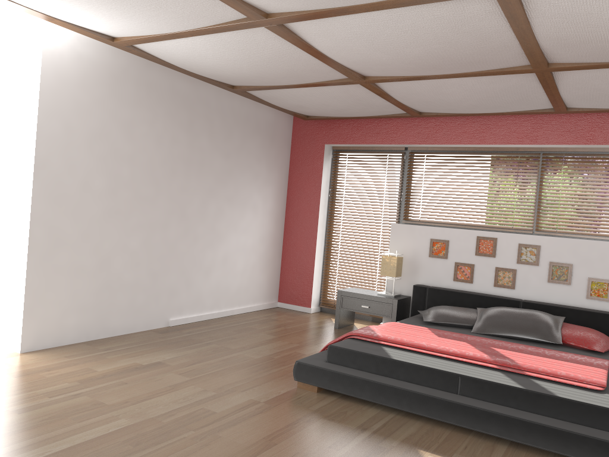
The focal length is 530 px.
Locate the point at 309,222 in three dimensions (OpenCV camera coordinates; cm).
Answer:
(6, -7, 660)

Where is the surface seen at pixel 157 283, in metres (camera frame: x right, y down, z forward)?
(-1.40, 0.52, 5.02)

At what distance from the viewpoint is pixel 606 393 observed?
3.11 metres

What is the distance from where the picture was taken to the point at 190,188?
529 cm

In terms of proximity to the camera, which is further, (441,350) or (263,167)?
(263,167)

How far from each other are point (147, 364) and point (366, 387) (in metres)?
1.65

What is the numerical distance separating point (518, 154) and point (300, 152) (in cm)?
259

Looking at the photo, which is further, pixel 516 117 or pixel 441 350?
pixel 516 117

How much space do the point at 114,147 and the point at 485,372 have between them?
339cm

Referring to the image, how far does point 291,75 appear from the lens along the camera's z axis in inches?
171

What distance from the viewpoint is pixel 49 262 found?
13.3ft

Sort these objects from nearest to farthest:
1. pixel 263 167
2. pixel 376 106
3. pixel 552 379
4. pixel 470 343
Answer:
1. pixel 552 379
2. pixel 470 343
3. pixel 376 106
4. pixel 263 167

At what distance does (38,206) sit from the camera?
3.95 metres

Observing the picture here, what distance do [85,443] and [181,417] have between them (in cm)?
56

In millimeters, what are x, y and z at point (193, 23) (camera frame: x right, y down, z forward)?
(-709, -1310, 3372)

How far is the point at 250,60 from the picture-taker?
156 inches

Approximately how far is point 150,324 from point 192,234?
98 centimetres

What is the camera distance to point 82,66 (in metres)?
4.15

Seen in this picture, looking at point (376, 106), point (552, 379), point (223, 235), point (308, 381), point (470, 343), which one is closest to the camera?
point (552, 379)

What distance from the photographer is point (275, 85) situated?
15.9 feet

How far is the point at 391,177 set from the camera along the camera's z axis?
6.23 m

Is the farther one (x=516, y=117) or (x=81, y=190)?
(x=516, y=117)

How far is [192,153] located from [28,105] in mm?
1639
